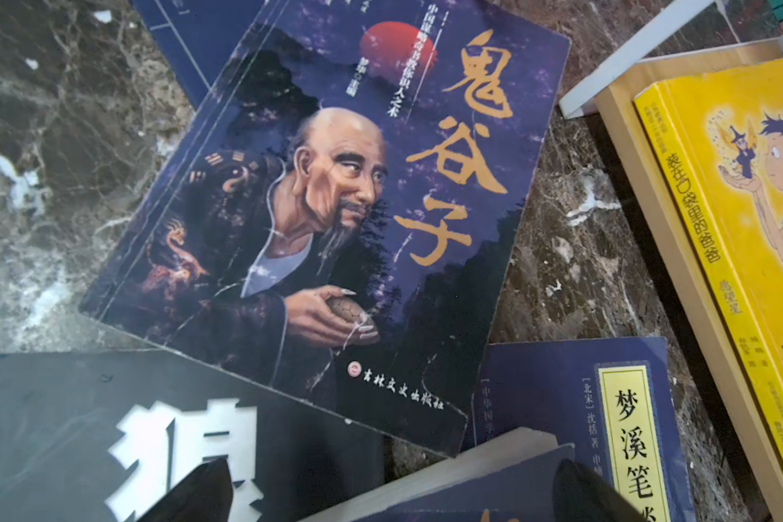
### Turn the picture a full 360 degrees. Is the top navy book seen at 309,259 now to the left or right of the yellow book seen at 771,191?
left

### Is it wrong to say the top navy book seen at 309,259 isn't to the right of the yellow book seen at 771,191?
no

